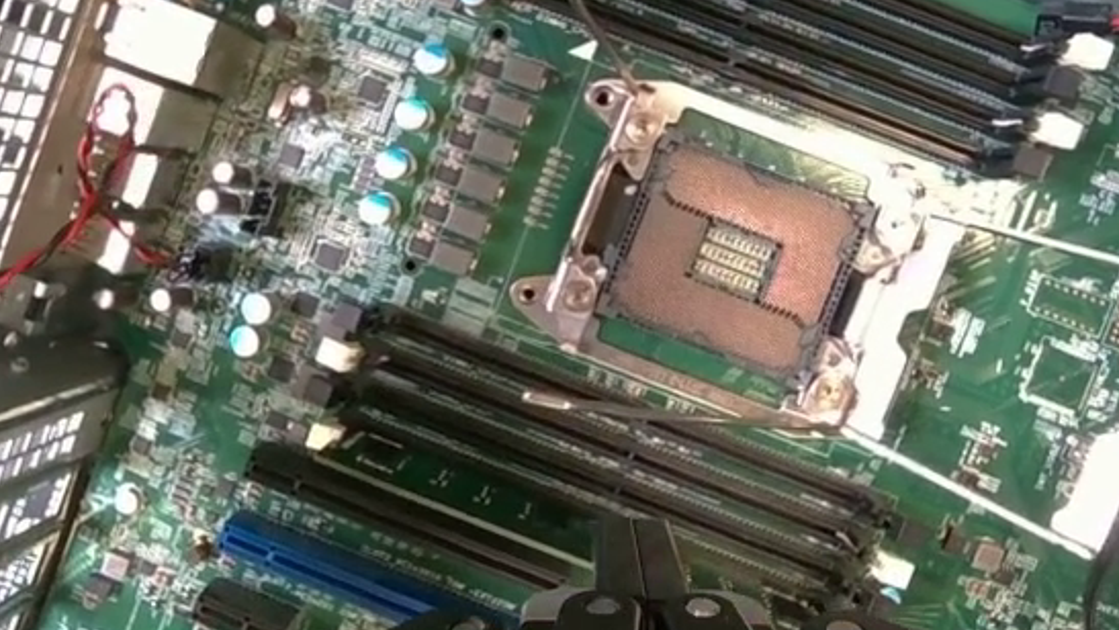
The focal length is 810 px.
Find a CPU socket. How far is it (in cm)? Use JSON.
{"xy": [717, 252], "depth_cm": 21.4}
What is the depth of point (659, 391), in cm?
21.6
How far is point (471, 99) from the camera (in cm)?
21.6
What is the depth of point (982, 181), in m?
0.211
